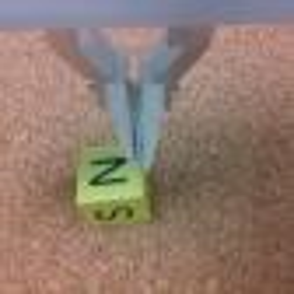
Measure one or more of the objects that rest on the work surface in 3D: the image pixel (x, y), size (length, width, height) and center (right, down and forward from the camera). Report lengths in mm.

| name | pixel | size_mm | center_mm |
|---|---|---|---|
| yellow letter cube | [110, 190] | [36, 34, 35] | [-17, 23, 210] |

